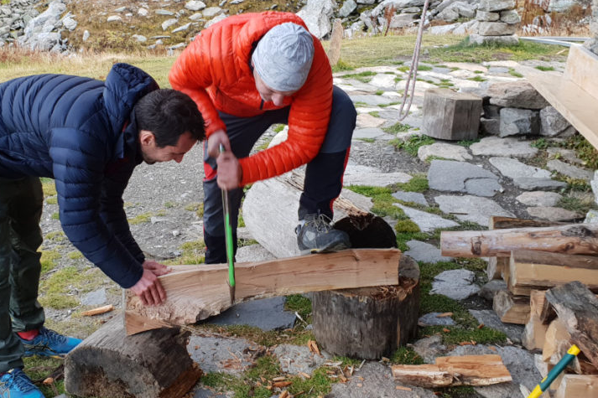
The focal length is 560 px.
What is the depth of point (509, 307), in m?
3.496
